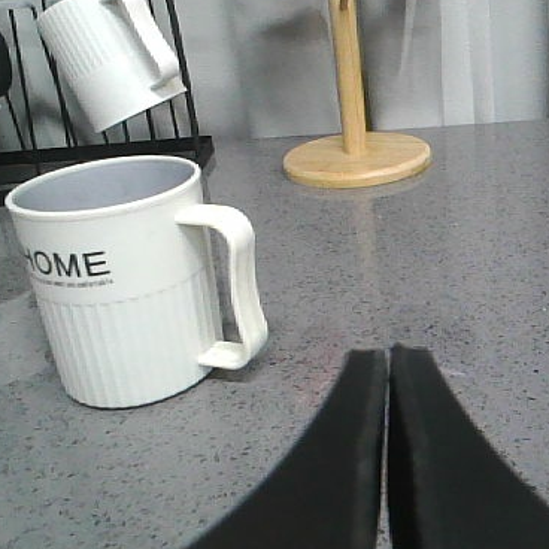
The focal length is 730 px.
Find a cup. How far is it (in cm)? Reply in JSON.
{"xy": [112, 228], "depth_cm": 29.8}
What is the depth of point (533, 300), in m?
0.40
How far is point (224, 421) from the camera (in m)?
0.32
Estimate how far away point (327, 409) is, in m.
0.09
